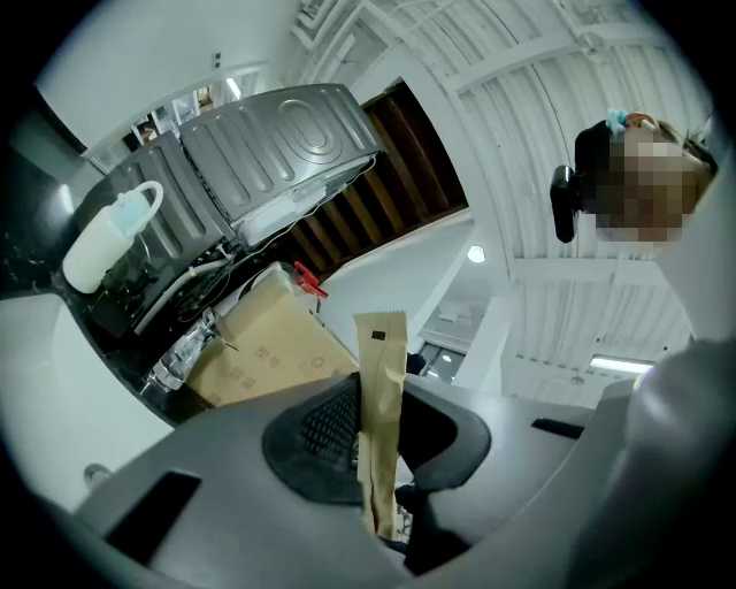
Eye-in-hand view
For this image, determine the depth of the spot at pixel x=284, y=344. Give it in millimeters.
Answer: 341
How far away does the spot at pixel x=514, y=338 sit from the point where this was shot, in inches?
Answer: 88.1
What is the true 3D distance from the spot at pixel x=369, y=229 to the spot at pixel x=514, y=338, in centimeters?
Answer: 278.2
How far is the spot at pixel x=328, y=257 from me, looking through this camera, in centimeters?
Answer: 218.5
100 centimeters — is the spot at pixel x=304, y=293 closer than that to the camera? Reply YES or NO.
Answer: YES
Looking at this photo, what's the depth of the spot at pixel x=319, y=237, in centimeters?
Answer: 202.8
